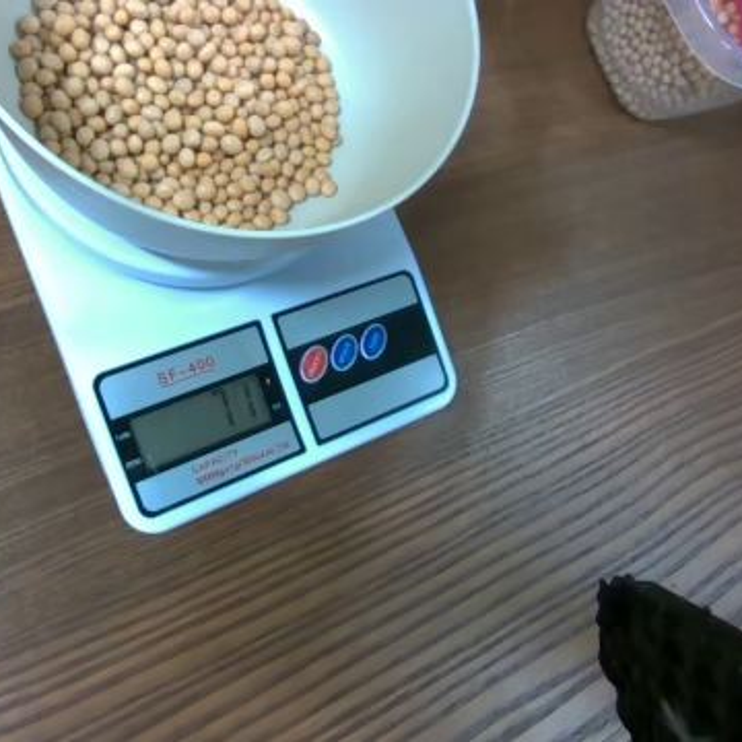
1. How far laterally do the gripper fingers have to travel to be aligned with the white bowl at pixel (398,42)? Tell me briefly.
Close to 3.4 cm to the right.
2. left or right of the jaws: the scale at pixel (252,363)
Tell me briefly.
Hmm, left.
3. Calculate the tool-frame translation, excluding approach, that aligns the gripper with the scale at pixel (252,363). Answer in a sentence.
It's 2.1 cm to the left and 4.0 cm down in the gripper's frame.
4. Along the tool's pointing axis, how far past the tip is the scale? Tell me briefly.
16.6 cm from the fingertips.
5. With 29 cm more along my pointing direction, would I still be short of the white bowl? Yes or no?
no
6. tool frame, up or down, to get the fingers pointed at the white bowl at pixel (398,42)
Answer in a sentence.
You'd move up.
